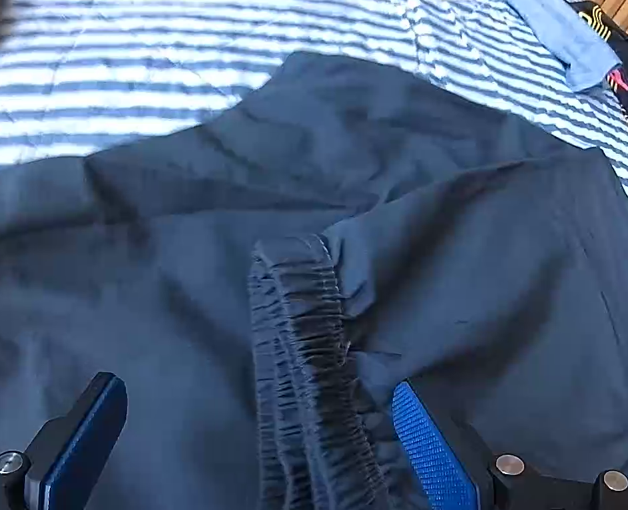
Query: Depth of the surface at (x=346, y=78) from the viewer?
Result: approximately 8.5 inches
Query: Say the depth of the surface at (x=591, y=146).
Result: approximately 11.2 inches
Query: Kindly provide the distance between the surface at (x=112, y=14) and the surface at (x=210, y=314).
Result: approximately 7.9 inches
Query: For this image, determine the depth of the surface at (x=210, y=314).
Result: approximately 5.8 inches
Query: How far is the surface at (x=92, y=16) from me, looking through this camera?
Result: approximately 7.8 inches
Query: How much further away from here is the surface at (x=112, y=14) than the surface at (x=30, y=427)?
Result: approximately 3.8 inches
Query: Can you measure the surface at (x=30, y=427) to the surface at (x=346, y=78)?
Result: approximately 8.8 inches
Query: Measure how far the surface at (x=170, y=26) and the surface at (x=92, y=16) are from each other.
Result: approximately 2.1 inches
